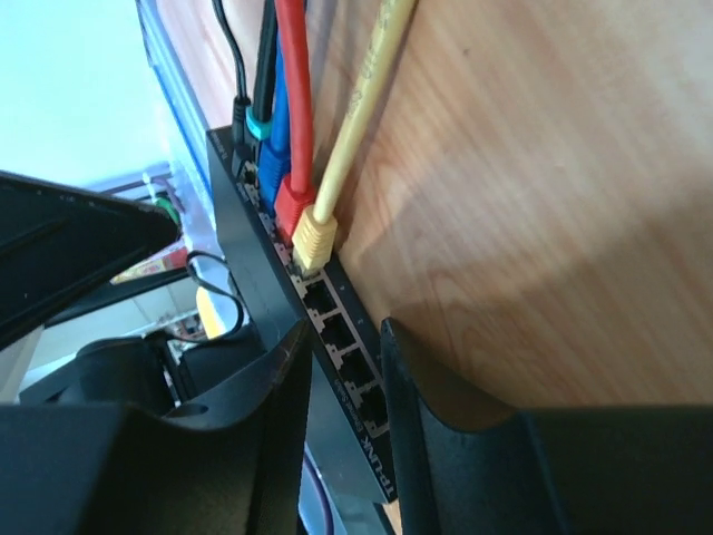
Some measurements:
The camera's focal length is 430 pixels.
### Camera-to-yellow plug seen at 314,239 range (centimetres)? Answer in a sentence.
The yellow plug seen at 314,239 has a depth from the camera of 13.8 cm.

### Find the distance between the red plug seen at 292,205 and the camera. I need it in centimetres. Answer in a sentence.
From the lens, the red plug seen at 292,205 is about 14.1 cm away.

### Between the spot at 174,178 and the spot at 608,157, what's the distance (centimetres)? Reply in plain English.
Straight-line distance, the spot at 174,178 to the spot at 608,157: 58.0 cm.

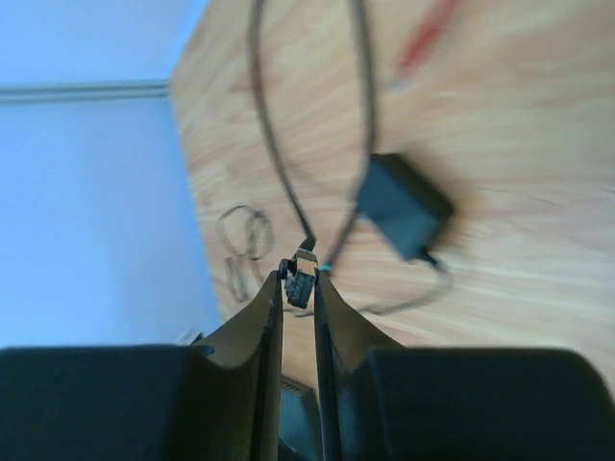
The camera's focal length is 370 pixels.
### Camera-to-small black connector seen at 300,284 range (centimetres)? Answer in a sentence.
The small black connector seen at 300,284 has a depth from the camera of 13.6 cm.

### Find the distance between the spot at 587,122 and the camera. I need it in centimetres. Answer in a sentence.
From the lens, the spot at 587,122 is about 17.6 cm away.

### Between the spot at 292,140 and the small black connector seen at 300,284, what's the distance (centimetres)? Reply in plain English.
Straight-line distance, the spot at 292,140 to the small black connector seen at 300,284: 30.4 cm.

